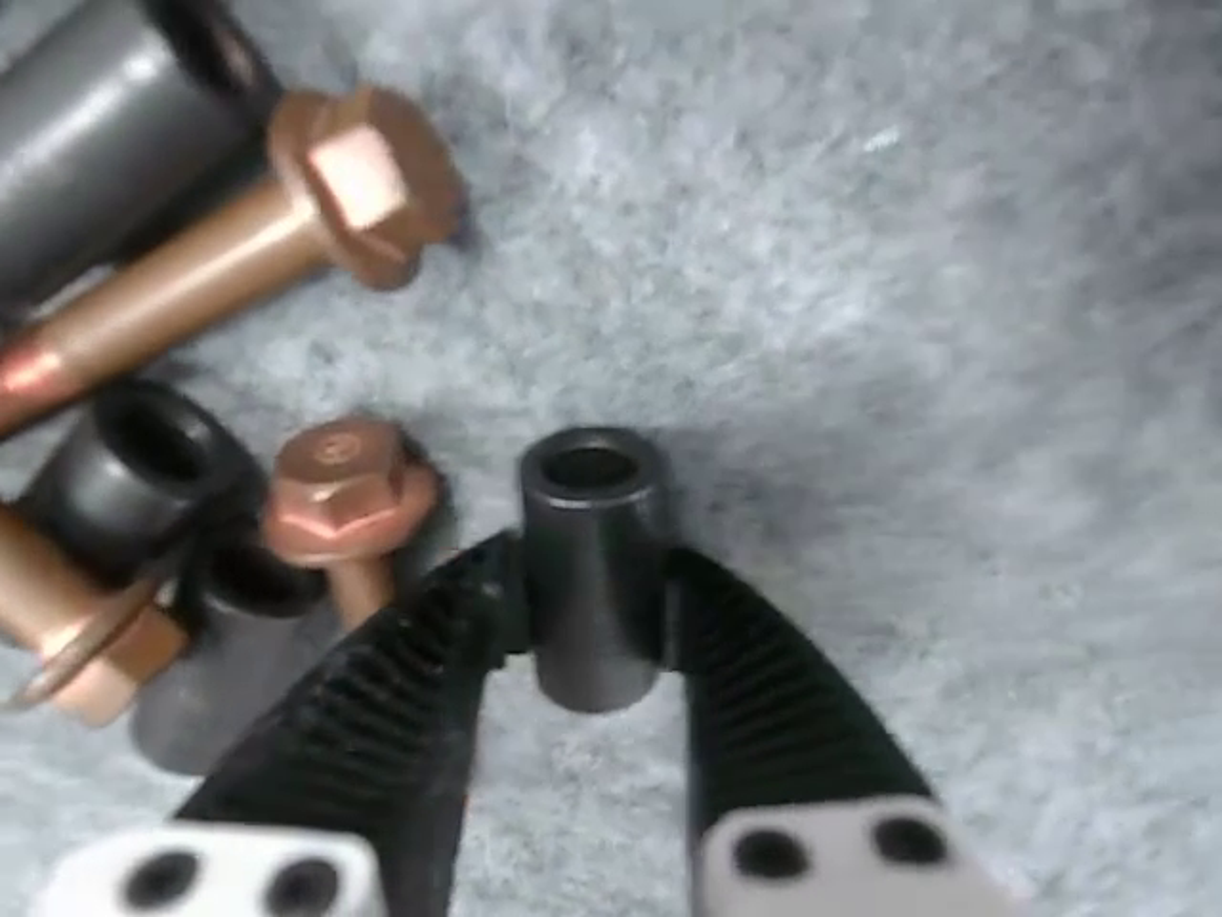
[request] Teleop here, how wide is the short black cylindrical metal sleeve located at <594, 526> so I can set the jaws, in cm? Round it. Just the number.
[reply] 2
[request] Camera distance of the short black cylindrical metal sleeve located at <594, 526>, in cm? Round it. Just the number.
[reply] 10
